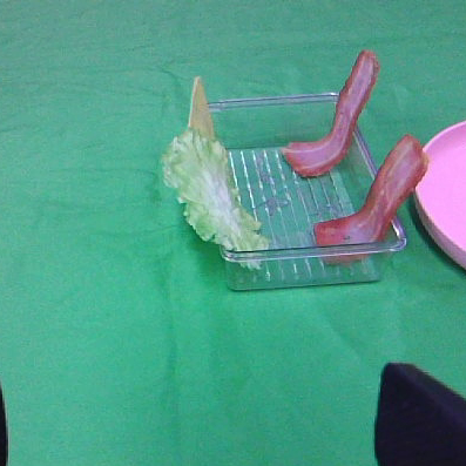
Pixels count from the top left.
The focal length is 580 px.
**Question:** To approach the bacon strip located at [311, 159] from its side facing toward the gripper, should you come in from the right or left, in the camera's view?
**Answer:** left

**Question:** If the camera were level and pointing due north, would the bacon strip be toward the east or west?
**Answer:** east

